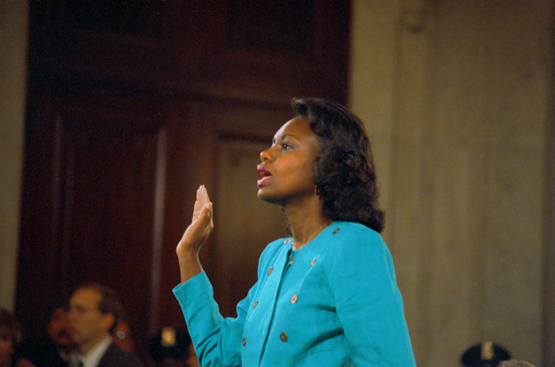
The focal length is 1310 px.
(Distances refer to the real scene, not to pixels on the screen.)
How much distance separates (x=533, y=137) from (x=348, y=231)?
20.4 ft

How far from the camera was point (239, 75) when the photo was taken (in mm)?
8586

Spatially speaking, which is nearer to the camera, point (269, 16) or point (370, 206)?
point (370, 206)

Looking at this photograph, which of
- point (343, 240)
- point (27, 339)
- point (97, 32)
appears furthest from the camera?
point (97, 32)

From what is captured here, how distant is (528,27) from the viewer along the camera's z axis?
923 centimetres

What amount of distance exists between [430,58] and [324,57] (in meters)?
0.74

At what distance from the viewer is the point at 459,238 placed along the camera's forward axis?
356 inches

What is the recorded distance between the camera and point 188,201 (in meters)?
8.25

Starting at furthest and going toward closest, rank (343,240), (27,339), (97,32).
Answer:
(97,32), (27,339), (343,240)

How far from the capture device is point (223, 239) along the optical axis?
8.45 m

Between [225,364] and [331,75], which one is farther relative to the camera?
[331,75]

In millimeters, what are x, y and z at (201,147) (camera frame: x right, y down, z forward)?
(-488, -231, 8414)

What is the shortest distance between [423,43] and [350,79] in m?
0.57

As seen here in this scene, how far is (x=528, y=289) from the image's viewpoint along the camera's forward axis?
902cm

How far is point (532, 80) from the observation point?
363 inches

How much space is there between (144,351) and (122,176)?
1.08 meters

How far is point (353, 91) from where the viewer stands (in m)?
8.93

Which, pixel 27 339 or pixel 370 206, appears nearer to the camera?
pixel 370 206

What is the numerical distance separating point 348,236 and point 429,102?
6082 mm

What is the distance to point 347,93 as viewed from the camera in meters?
8.95

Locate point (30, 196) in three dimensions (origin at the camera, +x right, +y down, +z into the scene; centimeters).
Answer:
(-144, 8, 762)

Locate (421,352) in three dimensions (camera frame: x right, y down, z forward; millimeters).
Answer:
(955, 1120, 8711)

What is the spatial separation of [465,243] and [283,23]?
6.43ft
